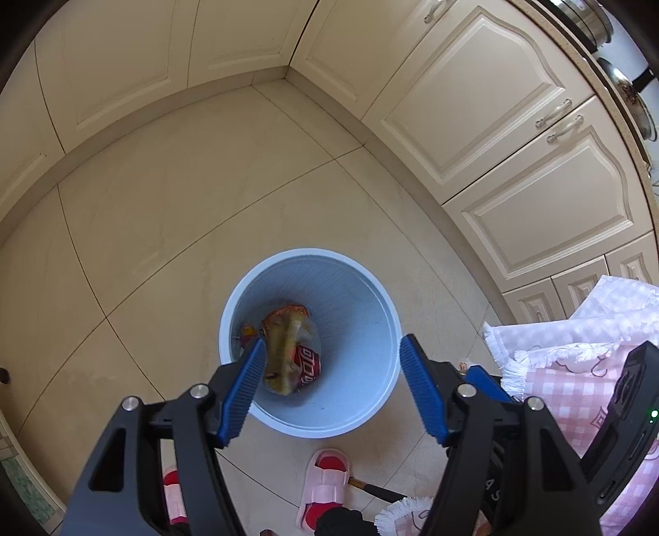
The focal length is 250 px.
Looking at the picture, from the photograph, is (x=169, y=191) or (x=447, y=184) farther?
(x=447, y=184)

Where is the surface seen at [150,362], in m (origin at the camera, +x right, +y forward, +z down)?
(-0.370, 0.400, 0.177)

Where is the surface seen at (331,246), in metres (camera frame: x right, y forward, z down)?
(0.000, 0.657, -0.075)

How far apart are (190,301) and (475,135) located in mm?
834

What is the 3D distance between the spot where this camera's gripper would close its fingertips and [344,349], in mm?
352

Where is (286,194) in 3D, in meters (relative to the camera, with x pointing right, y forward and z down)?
(-0.120, 0.652, -0.219)

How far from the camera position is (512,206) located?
59.7 centimetres

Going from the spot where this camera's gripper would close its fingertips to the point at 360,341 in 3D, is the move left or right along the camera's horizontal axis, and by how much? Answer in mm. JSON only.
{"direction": "right", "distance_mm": 49}

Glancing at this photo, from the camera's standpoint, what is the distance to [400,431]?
0.574 m

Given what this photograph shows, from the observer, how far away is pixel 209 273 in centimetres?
51.0

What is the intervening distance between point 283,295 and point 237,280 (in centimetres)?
16.5

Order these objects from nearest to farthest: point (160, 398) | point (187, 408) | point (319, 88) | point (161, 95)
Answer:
point (187, 408) < point (160, 398) < point (161, 95) < point (319, 88)

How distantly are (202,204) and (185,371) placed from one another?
0.389 m

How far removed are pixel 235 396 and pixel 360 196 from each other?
750mm

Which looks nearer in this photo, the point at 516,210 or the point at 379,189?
the point at 516,210

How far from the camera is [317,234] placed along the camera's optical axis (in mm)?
653

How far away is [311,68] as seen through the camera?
71.0 centimetres

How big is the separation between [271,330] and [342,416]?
21.7 cm

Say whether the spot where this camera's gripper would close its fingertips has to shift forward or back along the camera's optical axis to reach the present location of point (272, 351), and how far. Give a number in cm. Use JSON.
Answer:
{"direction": "forward", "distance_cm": 31.5}

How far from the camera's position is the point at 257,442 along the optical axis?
0.438m

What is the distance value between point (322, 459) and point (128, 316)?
52.5cm

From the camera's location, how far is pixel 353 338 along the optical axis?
440 mm

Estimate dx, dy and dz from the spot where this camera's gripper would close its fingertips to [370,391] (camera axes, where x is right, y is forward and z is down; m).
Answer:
(0.057, 0.208, 0.133)

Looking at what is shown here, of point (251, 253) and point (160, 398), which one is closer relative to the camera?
point (160, 398)

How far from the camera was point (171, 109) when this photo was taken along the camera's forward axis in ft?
1.855

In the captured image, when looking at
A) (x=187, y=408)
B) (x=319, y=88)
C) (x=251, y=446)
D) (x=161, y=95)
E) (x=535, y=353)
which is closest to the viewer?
(x=187, y=408)

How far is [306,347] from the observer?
49.5 cm
